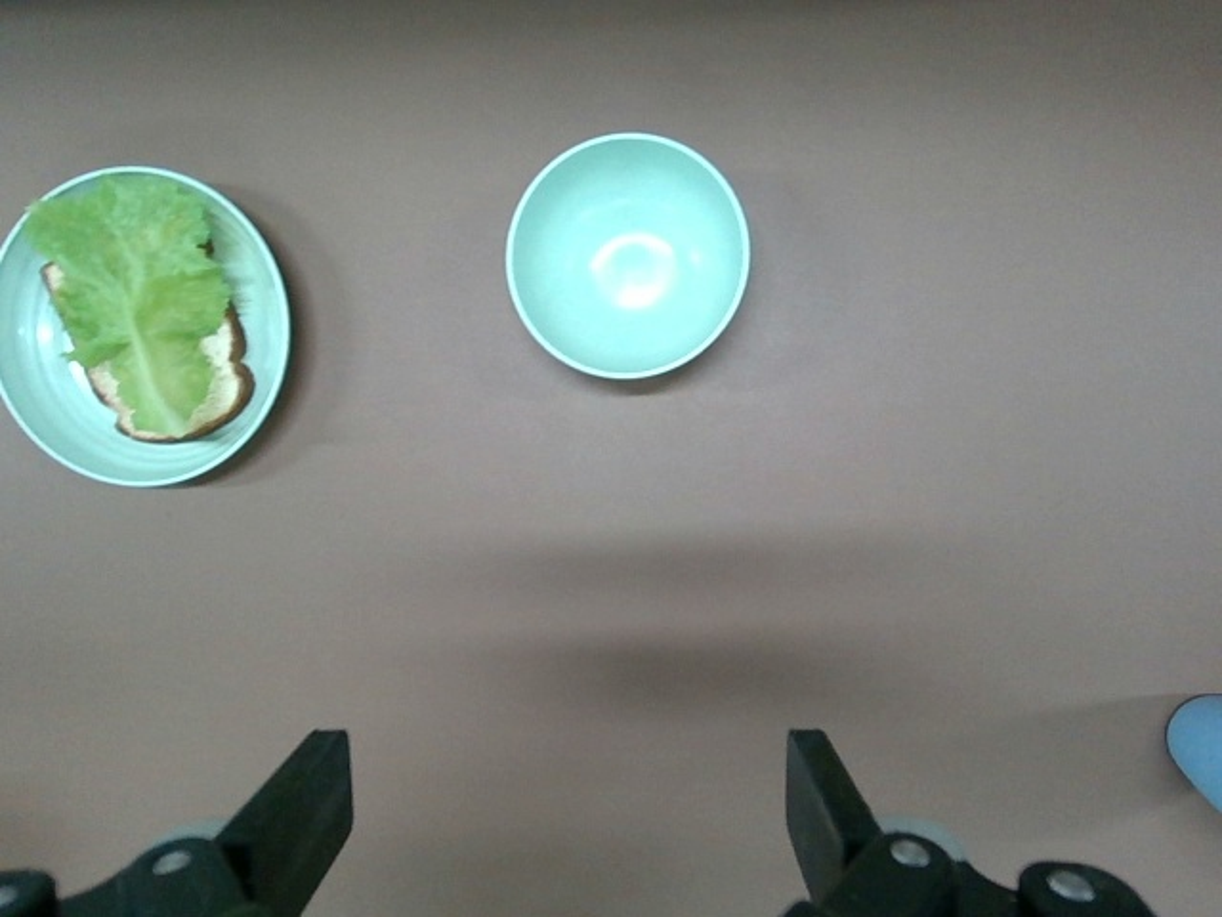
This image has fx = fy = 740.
Prompt: Determine the physical width of the pale green bowl at pixel (631, 247). (Unit: cm) Round it. Leave out the unit.
Response: 14

Prompt: Calculate the distance from the green plate at pixel (44, 386) to the pale green bowl at pixel (631, 247). (Unit: cm) Round it. Leave out the unit.
Response: 39

